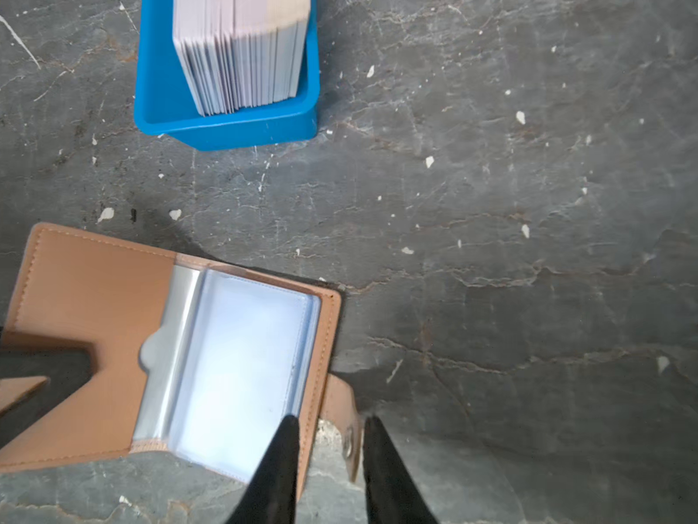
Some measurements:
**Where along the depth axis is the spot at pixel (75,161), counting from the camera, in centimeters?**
That's 19.6 centimeters.

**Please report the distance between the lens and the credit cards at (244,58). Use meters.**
0.142 meters.

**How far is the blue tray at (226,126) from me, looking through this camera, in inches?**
I'd say 5.9 inches.

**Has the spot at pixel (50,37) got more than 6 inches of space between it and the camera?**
yes

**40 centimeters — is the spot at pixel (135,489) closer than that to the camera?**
yes

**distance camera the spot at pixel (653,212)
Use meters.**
Somewhere near 0.150 meters.

